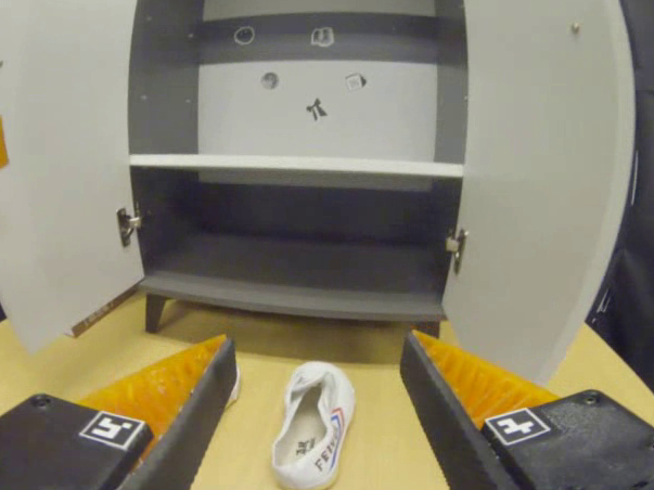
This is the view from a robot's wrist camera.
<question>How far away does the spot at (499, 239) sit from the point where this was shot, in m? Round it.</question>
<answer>~0.32 m</answer>
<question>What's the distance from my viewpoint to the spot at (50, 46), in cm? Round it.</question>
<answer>~24 cm</answer>
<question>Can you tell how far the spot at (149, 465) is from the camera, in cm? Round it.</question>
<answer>~6 cm</answer>
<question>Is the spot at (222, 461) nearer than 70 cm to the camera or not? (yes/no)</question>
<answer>yes</answer>
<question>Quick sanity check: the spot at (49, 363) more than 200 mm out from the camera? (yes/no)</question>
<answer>yes</answer>
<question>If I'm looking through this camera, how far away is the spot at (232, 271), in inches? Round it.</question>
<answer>~23 in</answer>
